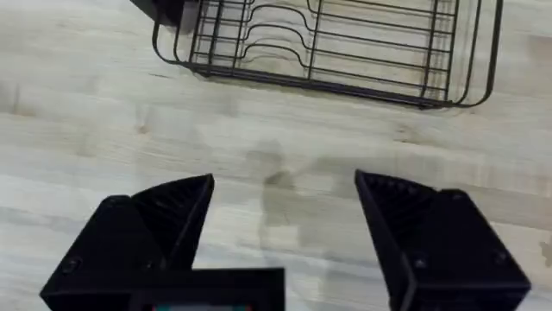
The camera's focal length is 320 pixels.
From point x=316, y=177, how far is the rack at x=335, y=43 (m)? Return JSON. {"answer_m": 0.200}
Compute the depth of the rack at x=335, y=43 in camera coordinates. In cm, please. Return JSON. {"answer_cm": 46.7}
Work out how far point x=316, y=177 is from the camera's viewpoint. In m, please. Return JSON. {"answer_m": 0.453}
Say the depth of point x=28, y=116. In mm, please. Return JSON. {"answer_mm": 477}
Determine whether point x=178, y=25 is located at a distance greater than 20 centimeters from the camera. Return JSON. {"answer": true}
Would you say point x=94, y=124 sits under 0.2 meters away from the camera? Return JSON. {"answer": false}
